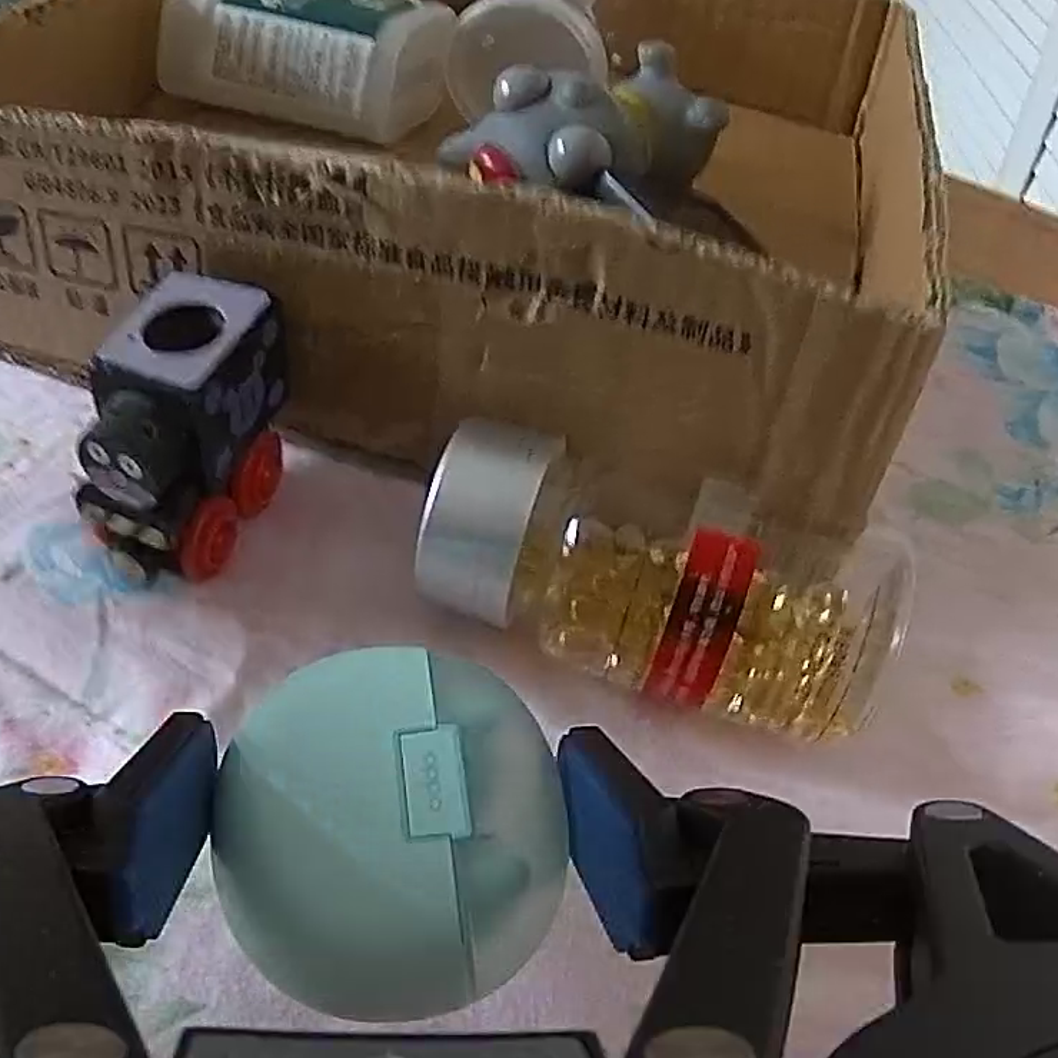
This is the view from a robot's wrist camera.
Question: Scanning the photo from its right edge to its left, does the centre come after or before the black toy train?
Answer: before

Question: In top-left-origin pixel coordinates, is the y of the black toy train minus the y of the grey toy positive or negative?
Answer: positive

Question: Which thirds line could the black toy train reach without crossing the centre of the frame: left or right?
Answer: left

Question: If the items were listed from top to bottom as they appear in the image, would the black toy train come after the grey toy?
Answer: yes

